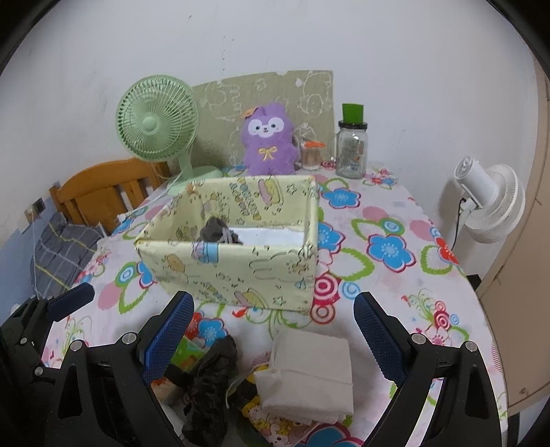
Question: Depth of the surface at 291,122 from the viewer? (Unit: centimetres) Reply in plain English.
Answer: It's roughly 50.6 centimetres from the lens.

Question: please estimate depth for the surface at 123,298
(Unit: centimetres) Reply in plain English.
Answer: I'd estimate 26.1 centimetres.

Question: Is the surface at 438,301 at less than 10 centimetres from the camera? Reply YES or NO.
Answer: NO

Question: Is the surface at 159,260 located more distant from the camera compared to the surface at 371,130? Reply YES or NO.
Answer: NO

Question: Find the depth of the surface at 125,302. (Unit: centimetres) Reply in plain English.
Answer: Roughly 25.5 centimetres.

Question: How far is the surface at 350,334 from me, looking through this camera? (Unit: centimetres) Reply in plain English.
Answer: Somewhere near 19.9 centimetres.

